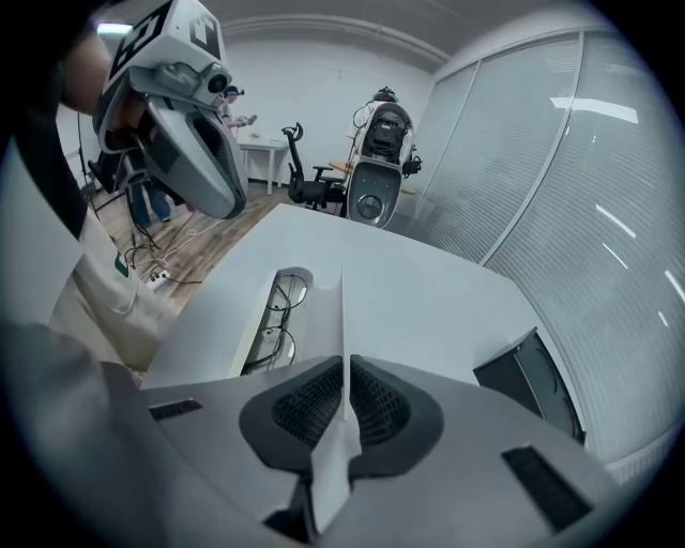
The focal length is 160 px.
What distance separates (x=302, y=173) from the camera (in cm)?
151.5

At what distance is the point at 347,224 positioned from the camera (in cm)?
43.6

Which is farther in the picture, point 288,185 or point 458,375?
point 288,185

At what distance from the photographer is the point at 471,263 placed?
1.691 ft

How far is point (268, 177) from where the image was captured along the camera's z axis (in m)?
2.46

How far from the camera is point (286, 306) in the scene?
21.4 cm

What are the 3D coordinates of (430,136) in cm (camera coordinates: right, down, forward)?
(105.3, -175.6, 153.9)

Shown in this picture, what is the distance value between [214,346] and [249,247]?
18.8 cm

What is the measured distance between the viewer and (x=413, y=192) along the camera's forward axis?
4.955 feet

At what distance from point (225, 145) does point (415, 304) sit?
33.7 cm

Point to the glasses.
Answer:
[285, 316]

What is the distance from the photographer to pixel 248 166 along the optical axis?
90.57 inches

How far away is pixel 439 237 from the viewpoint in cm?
126.9

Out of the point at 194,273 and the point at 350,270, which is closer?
the point at 350,270

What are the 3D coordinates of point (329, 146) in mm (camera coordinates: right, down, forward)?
(-292, -2147, 2264)

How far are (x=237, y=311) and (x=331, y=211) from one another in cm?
221.6

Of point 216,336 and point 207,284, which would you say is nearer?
point 216,336

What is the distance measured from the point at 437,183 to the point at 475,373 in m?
1.75
